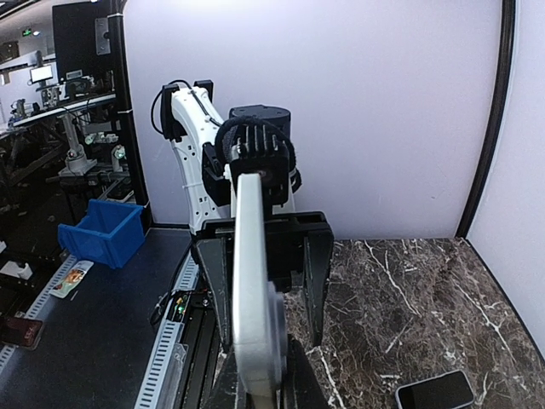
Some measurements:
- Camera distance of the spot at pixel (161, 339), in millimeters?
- Maybe 511 millimeters.
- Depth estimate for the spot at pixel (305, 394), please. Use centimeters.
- The depth is 6.3 centimeters.
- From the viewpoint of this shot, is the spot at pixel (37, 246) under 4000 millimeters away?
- yes
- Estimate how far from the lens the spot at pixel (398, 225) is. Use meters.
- It's 0.832 meters away.
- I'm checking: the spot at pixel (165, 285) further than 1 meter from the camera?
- no
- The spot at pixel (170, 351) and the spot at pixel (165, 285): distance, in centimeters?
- My estimate is 18.3 centimeters.
